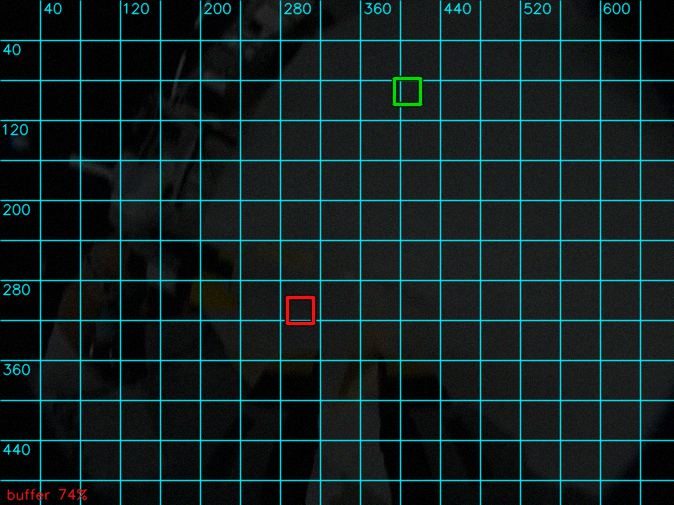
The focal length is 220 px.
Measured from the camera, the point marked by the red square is 24.8 cm away.
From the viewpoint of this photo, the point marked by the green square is 22.9 cm away.
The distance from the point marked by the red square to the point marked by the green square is 31.4 cm.
